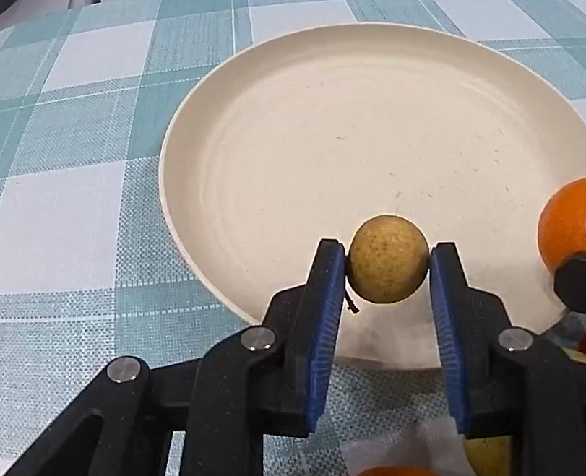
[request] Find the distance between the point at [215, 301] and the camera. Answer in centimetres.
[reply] 20.0
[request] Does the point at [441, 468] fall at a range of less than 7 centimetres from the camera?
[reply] Nope.
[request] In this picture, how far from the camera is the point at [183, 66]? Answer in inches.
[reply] 12.1
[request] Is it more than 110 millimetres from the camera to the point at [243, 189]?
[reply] Yep.
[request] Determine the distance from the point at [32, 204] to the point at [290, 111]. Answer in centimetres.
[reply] 17.0
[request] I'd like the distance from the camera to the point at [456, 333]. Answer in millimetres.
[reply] 83
